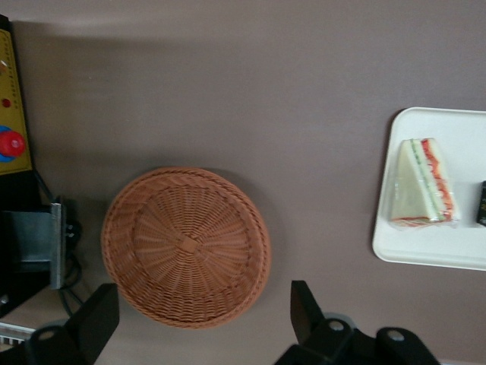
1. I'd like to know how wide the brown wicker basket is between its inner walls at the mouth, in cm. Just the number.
27.3
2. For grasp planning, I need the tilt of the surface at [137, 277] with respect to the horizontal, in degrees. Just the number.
59
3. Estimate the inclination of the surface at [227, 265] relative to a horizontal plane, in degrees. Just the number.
1
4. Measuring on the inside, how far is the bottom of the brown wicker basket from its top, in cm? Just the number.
4.7
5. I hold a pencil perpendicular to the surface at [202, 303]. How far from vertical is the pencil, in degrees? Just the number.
49
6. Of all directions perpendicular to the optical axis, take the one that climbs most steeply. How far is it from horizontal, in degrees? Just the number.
12
